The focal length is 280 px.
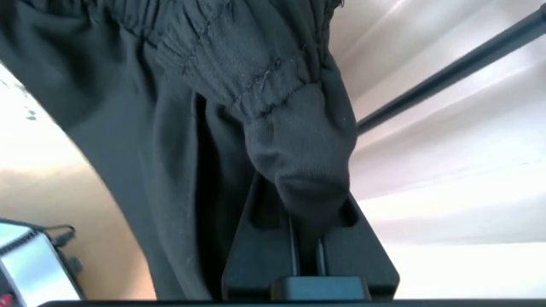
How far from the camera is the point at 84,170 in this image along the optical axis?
3.268ft

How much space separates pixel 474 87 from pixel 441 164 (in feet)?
0.520

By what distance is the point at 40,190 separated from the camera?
3.002 ft

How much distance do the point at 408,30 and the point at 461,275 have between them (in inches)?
22.96

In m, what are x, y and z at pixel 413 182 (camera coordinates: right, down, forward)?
(0.318, 0.065, 0.624)

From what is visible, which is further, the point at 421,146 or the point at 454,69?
the point at 421,146

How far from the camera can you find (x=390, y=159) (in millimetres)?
681

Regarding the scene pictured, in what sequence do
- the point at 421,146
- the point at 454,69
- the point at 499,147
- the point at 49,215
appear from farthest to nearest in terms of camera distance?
the point at 49,215, the point at 421,146, the point at 499,147, the point at 454,69

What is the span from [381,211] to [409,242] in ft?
0.348

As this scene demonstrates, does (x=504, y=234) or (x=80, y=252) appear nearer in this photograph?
(x=504, y=234)

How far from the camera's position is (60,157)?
977 mm

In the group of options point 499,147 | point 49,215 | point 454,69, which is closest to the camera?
point 454,69

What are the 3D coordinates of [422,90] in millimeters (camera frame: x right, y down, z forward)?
(165, -70, 304)

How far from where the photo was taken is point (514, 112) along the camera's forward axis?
17.53 inches

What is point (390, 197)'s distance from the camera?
0.692 metres

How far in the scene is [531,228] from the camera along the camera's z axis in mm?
489

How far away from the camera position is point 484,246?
0.573 m

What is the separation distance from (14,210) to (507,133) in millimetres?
1315

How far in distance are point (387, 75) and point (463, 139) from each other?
18.8cm

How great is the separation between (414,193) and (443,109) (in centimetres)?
19.9

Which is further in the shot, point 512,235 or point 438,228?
point 438,228

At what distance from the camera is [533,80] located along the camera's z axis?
419mm

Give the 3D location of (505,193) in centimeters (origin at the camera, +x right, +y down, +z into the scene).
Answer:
(42.2, 7.3, 49.6)
